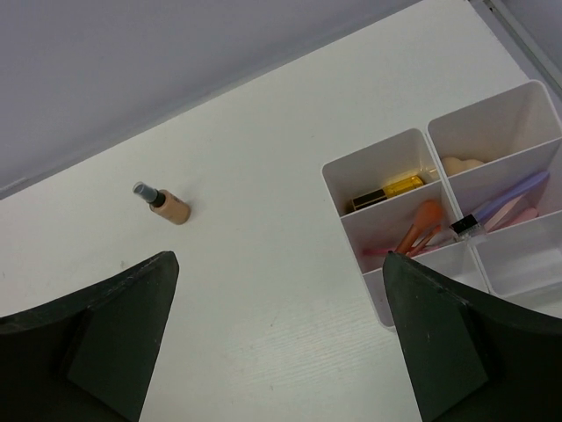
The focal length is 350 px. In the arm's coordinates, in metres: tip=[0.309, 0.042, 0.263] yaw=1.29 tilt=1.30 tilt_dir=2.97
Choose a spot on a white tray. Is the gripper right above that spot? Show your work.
White tray: pixel (375, 289)
Spot straight below the gripper: (369, 323)
Gap right in the picture ≈ 0.018 m
Gap up in the picture ≈ 0.022 m
Picture right, in the arm's axes = (cos(yaw), sin(yaw)) = (cos(1.29), sin(1.29)) = (0.277, 0.961)
Picture up, in the arm's axes = (-sin(yaw), cos(yaw)) = (-0.961, 0.277)
Move = gap right × picture right + gap up × picture up = 0.018 × (0.277, 0.961) + 0.022 × (-0.961, 0.277) = (-0.016, 0.023) m
Target = tip + move = (0.309, 0.042) + (-0.016, 0.023) = (0.293, 0.065) m
Distance to move = √((-0.016)² + 0.023²) = 0.028 m
Lined up (within 0.02 m)? 0.028 ≥ 0.02, so no
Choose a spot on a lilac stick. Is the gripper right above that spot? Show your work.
Lilac stick: pixel (527, 185)
Spot straight below the gripper: (369, 323)
Gap right in the picture ≈ 0.163 m
Gap up in the picture ≈ 0.109 m
Picture right, in the arm's axes = (cos(yaw), sin(yaw)) = (cos(1.29), sin(1.29)) = (0.277, 0.961)
Picture up, in the arm's axes = (-sin(yaw), cos(yaw)) = (-0.961, 0.277)
Move = gap right × picture right + gap up × picture up = 0.163 × (0.277, 0.961) + 0.109 × (-0.961, 0.277) = (-0.060, 0.187) m
Target = tip + move = (0.309, 0.042) + (-0.060, 0.187) = (0.249, 0.229) m
Distance to move = √((-0.060)² + 0.187²) = 0.196 m
Lined up (within 0.02 m)? 0.196 ≥ 0.02, so no
